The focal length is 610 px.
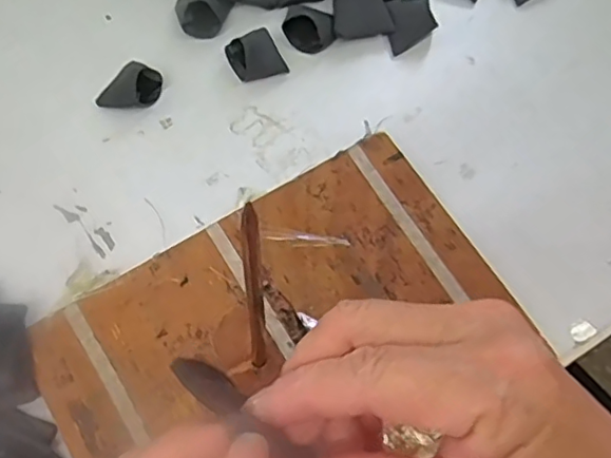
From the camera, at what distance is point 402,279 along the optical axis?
39.1cm

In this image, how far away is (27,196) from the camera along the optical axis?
400 mm

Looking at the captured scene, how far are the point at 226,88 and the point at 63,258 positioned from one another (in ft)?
0.548

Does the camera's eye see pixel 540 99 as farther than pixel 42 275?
Yes

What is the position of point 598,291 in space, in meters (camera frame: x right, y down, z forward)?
(0.184, 0.040, 0.415)

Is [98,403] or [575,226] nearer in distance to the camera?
[98,403]

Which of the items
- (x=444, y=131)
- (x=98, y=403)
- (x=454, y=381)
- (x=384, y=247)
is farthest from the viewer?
(x=444, y=131)

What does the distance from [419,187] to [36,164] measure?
0.860 feet

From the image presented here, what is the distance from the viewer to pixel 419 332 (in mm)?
185

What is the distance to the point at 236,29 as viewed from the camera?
455mm

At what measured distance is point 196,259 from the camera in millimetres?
382

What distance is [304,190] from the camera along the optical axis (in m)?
0.406

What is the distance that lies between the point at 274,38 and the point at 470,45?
0.144m

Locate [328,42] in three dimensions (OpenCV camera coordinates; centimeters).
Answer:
(1.6, -13.5, 44.8)

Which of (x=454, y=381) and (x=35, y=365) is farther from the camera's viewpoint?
(x=35, y=365)

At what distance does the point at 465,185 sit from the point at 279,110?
13.8 cm

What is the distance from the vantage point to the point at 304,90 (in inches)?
17.48

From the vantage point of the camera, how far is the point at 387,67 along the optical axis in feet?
1.505

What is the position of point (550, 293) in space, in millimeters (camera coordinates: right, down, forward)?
(153, 41, 411)

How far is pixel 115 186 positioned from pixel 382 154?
18.2 centimetres

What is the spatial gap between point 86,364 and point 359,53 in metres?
0.291

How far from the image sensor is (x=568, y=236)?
1.405 feet

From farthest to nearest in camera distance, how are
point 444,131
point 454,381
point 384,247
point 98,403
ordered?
point 444,131 → point 384,247 → point 98,403 → point 454,381
